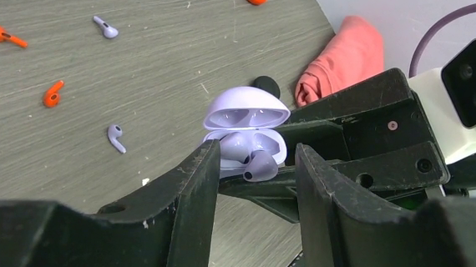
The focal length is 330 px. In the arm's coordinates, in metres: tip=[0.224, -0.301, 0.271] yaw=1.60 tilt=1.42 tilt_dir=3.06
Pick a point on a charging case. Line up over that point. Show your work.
Charging case: at (249, 110)
Where the gripper would land: (243, 155)
Offset right in the image ≈ -0.002 m
Offset up in the image ≈ 0.020 m
Image right, in the arm's axes = (cos(yaw), sin(yaw)) = (cos(1.60), sin(1.60)) = (-0.029, 1.000)
Image up, in the arm's axes = (-sin(yaw), cos(yaw)) = (-1.000, -0.029)
Move = offset right × image right + offset up × image up = -0.002 × (-0.029, 1.000) + 0.020 × (-1.000, -0.029) = (-0.020, -0.003) m
Goal = tip + move = (0.224, -0.301) + (-0.020, -0.003) = (0.204, -0.304) m
Length of the move = √((-0.020)² + (-0.003)²) = 0.02022 m
Already lined up (within 0.02 m)? 0.02022 ≥ 0.02, so no
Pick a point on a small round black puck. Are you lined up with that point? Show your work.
Small round black puck: at (265, 80)
Where the gripper would land: (243, 155)
Offset right in the image ≈ 0.175 m
Offset up in the image ≈ 0.229 m
Image right, in the arm's axes = (cos(yaw), sin(yaw)) = (cos(1.60), sin(1.60)) = (-0.029, 1.000)
Image up, in the arm's axes = (-sin(yaw), cos(yaw)) = (-1.000, -0.029)
Move = offset right × image right + offset up × image up = 0.175 × (-0.029, 1.000) + 0.229 × (-1.000, -0.029) = (-0.234, 0.168) m
Goal = tip + move = (0.224, -0.301) + (-0.234, 0.168) = (-0.010, -0.133) m
Length of the move = √((-0.234)² + 0.168²) = 0.288 m
Lined up (within 0.02 m)? 0.288 ≥ 0.02, so no
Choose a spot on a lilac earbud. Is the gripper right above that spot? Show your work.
Lilac earbud: at (113, 131)
Where the gripper would land: (243, 155)
Offset right in the image ≈ -0.020 m
Offset up in the image ≈ 0.093 m
Image right, in the arm's axes = (cos(yaw), sin(yaw)) = (cos(1.60), sin(1.60)) = (-0.029, 1.000)
Image up, in the arm's axes = (-sin(yaw), cos(yaw)) = (-1.000, -0.029)
Move = offset right × image right + offset up × image up = -0.020 × (-0.029, 1.000) + 0.093 × (-1.000, -0.029) = (-0.092, -0.023) m
Goal = tip + move = (0.224, -0.301) + (-0.092, -0.023) = (0.132, -0.324) m
Length of the move = √((-0.092)² + (-0.023)²) = 0.095 m
Lined up (within 0.02 m)? 0.095 ≥ 0.02, so no
